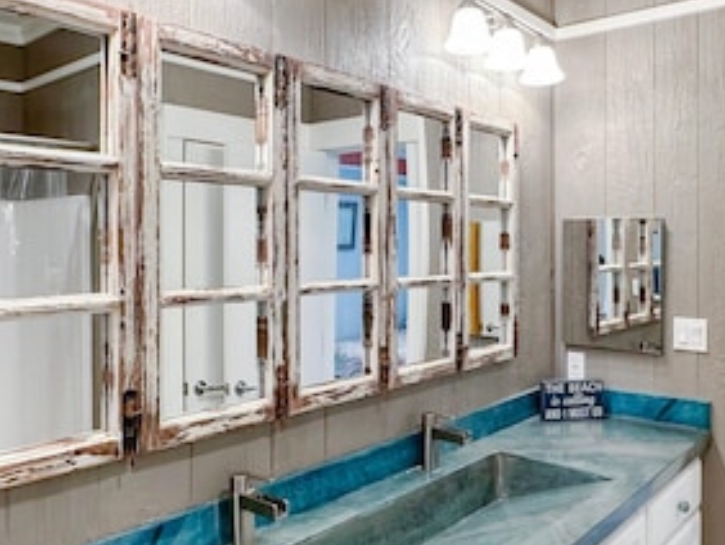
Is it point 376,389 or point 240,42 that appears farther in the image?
point 376,389

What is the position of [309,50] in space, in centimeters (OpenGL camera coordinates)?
(-12, 53, -174)

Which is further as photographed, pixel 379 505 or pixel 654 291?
pixel 654 291

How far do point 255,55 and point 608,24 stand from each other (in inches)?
61.5

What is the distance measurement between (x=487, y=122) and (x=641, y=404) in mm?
1153

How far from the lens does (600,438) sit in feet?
7.53

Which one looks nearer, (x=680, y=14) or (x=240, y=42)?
(x=240, y=42)

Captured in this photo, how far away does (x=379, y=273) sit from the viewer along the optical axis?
1891 mm

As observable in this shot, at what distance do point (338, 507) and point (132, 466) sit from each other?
0.52 m

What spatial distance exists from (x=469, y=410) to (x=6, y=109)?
1542mm

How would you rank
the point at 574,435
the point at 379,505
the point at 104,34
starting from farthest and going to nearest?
1. the point at 574,435
2. the point at 379,505
3. the point at 104,34

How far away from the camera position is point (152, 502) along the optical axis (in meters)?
1.44

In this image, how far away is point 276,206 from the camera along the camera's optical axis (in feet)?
5.36

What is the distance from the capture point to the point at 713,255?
2.34m

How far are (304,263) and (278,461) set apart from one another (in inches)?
18.1

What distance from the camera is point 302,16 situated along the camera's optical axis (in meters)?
1.72

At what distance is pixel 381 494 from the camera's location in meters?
1.81

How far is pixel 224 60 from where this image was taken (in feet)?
5.05

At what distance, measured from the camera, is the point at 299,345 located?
169 cm

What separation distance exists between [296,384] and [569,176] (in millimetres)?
1499

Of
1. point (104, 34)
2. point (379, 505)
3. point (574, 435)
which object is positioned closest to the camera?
point (104, 34)

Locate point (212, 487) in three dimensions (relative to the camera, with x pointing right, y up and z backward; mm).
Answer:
(-306, -449, -1537)

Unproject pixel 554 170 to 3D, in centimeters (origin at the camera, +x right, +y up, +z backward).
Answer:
(74, 39, -270)
